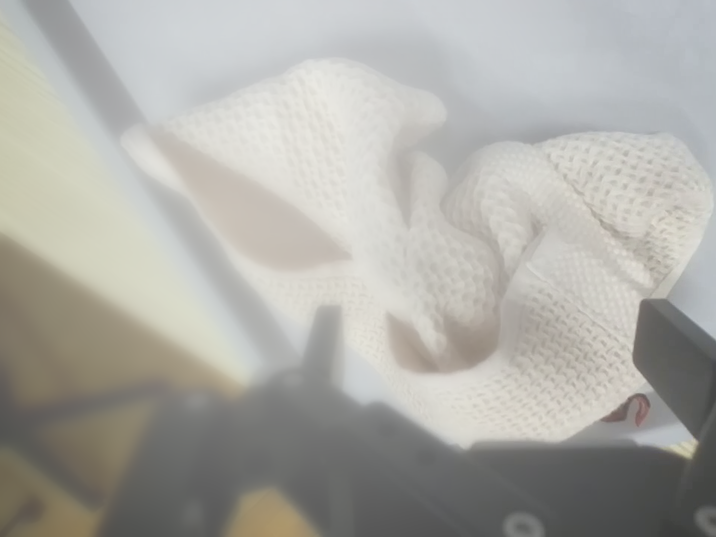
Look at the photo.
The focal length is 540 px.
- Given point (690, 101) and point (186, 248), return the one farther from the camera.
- point (186, 248)
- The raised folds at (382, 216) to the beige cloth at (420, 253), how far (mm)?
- 17mm
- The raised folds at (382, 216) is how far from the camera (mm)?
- 170mm
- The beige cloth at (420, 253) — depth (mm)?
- 171mm
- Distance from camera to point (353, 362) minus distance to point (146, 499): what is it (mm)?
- 200mm
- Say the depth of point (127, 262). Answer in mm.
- 288mm
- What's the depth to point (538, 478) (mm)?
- 86mm
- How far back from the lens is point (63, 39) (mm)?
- 229mm
